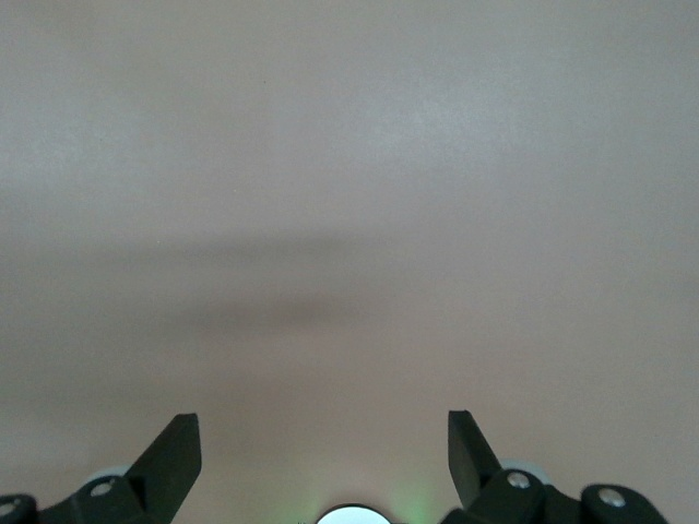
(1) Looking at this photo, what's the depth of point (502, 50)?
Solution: 21.7 inches from the camera.
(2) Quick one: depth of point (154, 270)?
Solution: 24.9 inches or so.
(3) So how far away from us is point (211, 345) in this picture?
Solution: Close to 25.8 inches.
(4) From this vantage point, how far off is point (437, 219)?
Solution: It's roughly 23.7 inches from the lens.
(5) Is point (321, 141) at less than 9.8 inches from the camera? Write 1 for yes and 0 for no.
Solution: 0
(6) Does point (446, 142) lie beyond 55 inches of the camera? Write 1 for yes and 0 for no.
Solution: 0
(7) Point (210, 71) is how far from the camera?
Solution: About 22.5 inches.
